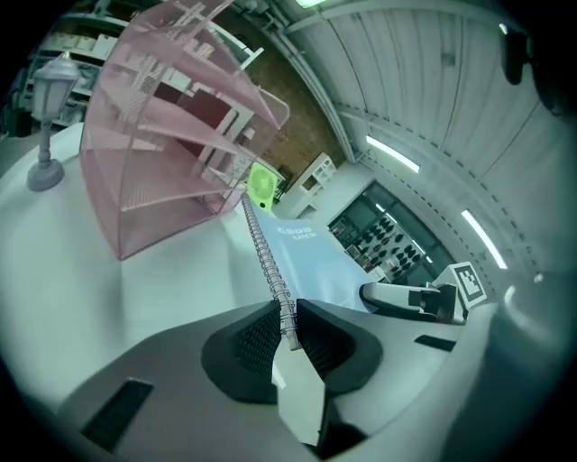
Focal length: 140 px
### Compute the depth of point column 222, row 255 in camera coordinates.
23.4 cm

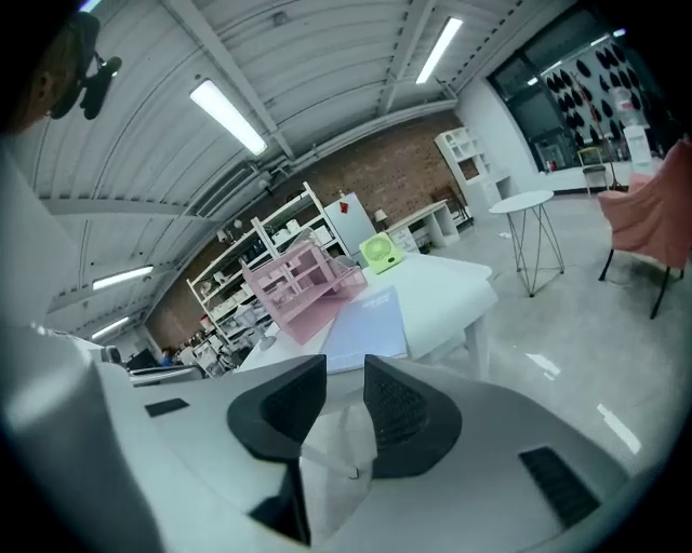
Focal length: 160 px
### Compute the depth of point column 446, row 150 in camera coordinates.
238.7 cm

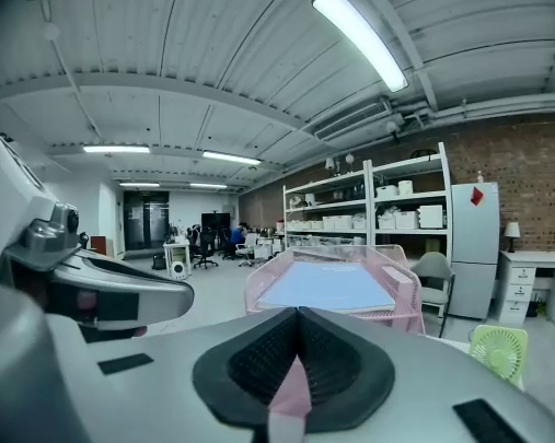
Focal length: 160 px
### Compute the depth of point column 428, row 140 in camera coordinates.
172.8 cm

